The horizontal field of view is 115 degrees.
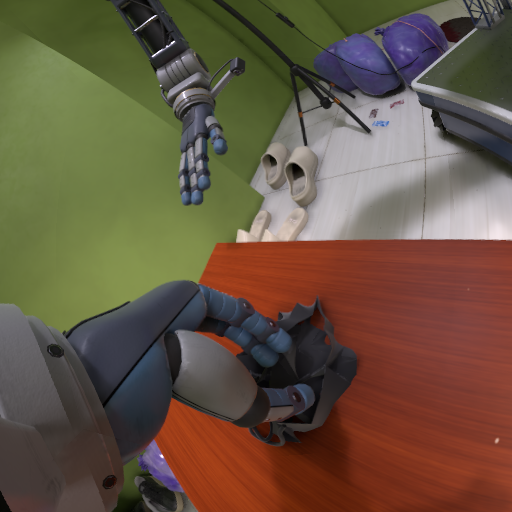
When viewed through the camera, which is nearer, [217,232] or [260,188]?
[217,232]

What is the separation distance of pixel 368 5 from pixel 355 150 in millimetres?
1454

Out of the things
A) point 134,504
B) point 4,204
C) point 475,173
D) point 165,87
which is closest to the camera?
point 165,87

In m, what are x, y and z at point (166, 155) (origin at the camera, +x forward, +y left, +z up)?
(0.803, 0.311, 0.349)

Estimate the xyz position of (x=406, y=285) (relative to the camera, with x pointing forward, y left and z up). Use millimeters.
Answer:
(141, -95, -19)

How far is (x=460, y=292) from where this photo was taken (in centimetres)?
11.1

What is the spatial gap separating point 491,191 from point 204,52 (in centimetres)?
142.3

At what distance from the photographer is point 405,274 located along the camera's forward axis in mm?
144

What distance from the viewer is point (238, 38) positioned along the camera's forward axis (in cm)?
117.4

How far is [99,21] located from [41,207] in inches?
39.87

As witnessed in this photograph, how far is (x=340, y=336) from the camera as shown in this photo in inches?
6.29

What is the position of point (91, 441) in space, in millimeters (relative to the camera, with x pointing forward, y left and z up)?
(32, 31, -35)

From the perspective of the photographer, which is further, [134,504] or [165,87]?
[134,504]

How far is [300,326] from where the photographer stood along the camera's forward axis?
185 millimetres

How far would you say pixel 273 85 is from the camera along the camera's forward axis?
1.358 m

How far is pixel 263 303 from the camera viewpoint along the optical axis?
0.765ft

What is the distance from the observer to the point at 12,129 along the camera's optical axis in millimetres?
461

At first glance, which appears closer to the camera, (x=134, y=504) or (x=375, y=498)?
(x=375, y=498)

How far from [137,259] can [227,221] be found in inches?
14.48

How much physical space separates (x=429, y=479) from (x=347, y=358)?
0.093 metres

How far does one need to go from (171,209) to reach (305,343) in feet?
2.481

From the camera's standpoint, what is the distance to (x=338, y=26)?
1286mm

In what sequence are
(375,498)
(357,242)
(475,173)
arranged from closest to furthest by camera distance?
(375,498) → (357,242) → (475,173)
